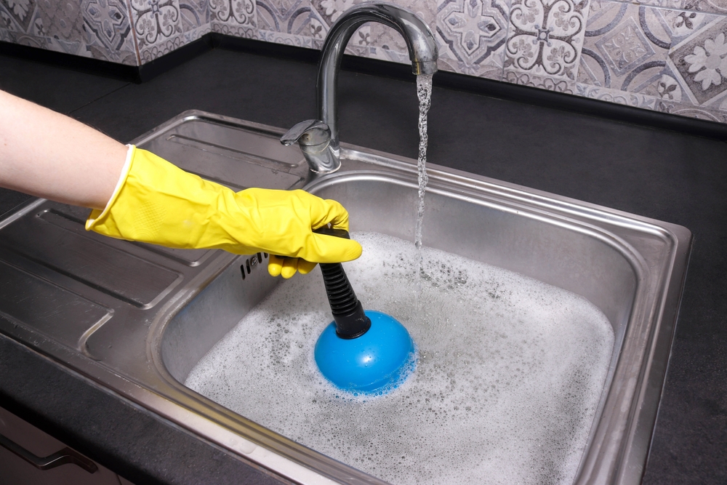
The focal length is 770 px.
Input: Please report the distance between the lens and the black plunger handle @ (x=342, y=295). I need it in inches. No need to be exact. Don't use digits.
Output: Thirty-five inches.
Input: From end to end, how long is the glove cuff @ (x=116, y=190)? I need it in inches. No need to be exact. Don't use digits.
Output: Four inches.
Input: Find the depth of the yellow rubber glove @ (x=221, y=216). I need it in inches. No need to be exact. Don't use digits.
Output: Thirty-two inches.
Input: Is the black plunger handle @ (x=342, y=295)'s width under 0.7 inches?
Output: No.
